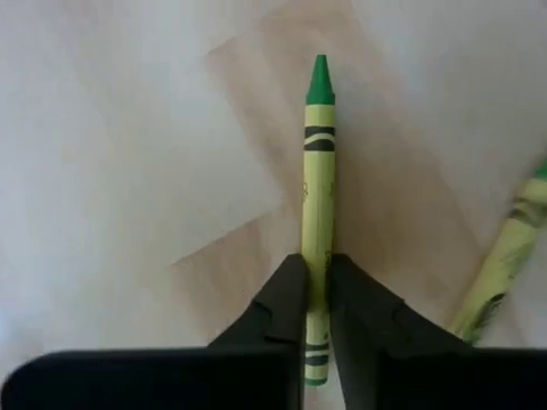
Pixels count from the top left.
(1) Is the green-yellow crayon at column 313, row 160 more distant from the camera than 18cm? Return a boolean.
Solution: False
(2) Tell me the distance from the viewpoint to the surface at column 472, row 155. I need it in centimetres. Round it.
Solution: About 10cm.
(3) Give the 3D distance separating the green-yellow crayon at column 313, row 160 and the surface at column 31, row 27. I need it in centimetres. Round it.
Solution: About 9cm.
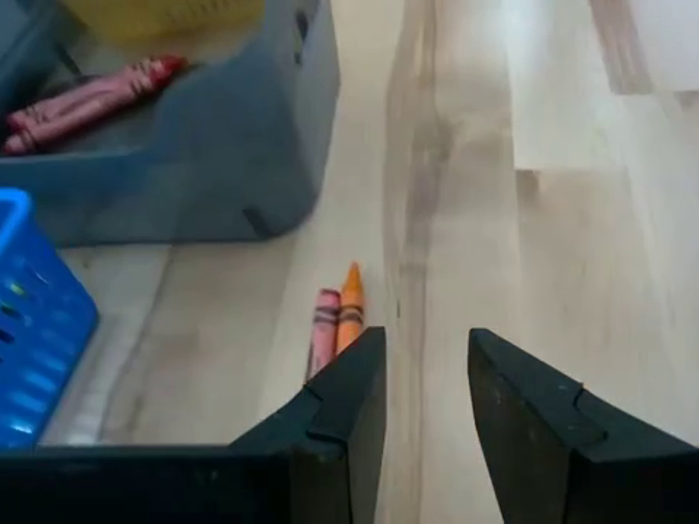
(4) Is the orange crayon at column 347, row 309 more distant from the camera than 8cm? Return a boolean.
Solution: True
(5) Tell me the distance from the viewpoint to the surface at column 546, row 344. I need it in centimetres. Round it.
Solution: About 15cm.
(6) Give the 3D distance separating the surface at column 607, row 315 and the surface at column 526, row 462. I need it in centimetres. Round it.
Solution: About 10cm.
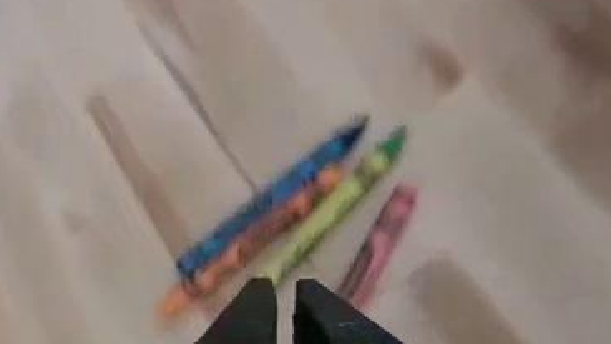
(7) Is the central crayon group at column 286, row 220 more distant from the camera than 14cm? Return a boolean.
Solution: True
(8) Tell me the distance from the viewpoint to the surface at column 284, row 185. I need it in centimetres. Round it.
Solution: About 21cm.
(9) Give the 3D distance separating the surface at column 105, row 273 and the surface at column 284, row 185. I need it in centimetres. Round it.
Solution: About 9cm.
